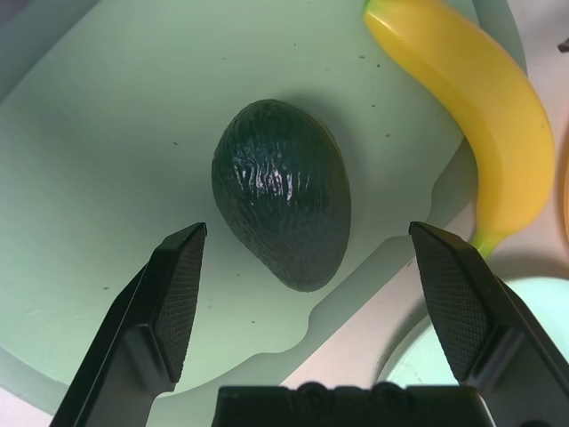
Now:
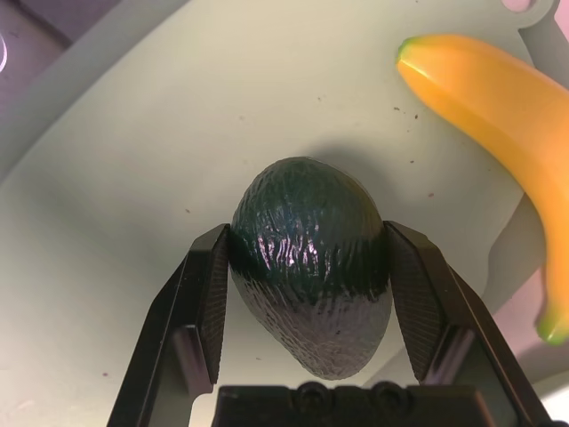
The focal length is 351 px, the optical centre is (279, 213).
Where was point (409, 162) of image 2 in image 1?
[371, 106]
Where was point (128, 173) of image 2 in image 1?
[119, 106]
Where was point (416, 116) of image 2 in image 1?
[378, 65]
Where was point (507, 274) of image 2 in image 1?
[446, 205]
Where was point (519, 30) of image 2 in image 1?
out of view
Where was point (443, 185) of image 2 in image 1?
[398, 127]
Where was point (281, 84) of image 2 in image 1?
[260, 28]
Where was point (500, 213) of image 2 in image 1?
[443, 154]
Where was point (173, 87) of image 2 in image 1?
[160, 26]
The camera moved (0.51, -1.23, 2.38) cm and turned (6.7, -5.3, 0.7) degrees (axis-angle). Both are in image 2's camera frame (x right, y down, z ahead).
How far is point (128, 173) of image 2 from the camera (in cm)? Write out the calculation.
In image 1: (119, 106)
Lens distortion: small
Corrected for the turn = (119, 106) rotated by (-6.7, 5.3, -0.7) degrees = (159, 154)
Shift in x = 159 - 128 = 31 px
Pixels from centre = 159 - 279 = -120 px
Depth = (focal length × move right - pixels from centre × move ahead) / shift = (351 × 0.51 - (-120) × 2.38) / 31 = (179.01 - (-285.6)) / 31 = 464.61 / 31 = 15.0 cm
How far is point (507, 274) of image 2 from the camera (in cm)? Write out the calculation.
In image 1: (446, 205)
Lens distortion: small
Corrected for the turn = (446, 205) rotated by (-6.7, 5.3, -0.7) degrees = (489, 244)
Shift in y = 244 - 274 = -30 px
Pixels from centre = 244 - 213 = 31 px
Depth = (focal length × move down - pixels from centre × move ahead) / shift = (351 × (-1.23) - 31 × 2.38) / (-30) = (-431.73 - 73.78) / (-30) = -505.51 / (-30) = 16.9 cm
